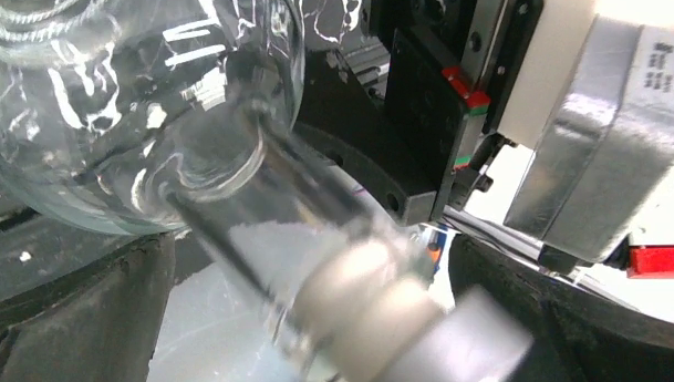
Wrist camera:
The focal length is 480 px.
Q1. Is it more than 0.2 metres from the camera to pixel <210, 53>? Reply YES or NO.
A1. NO

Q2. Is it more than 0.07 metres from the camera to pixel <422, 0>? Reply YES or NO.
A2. YES

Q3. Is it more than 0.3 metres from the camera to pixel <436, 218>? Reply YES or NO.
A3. NO

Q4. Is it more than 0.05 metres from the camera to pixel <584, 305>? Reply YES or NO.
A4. YES

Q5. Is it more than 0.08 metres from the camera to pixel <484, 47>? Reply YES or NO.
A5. YES

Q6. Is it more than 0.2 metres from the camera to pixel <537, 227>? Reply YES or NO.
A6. NO

